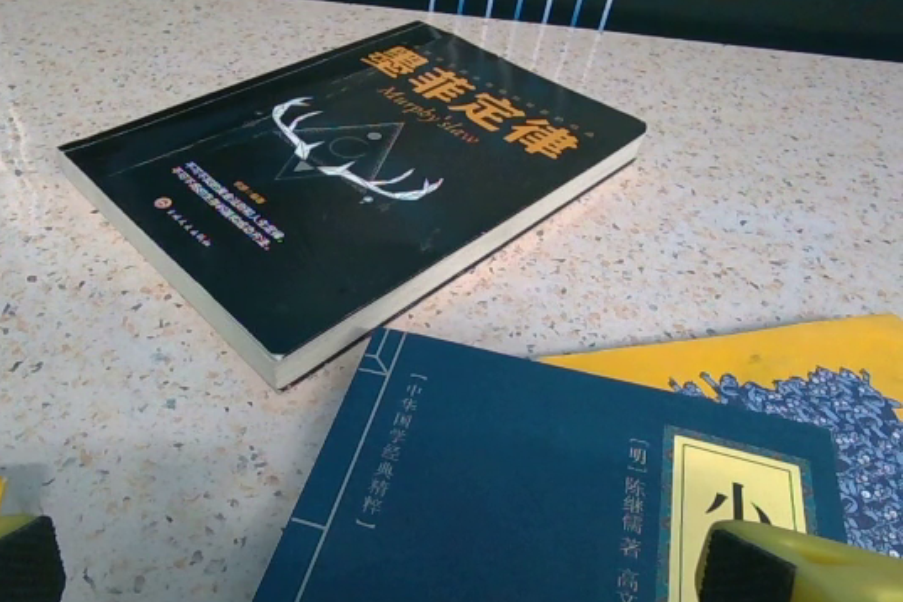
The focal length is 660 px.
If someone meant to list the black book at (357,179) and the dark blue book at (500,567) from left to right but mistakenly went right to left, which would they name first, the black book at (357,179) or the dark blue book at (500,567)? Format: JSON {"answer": "the dark blue book"}
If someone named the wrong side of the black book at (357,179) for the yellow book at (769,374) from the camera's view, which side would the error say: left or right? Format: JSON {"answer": "left"}
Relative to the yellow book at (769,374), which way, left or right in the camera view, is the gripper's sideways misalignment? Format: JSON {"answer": "left"}
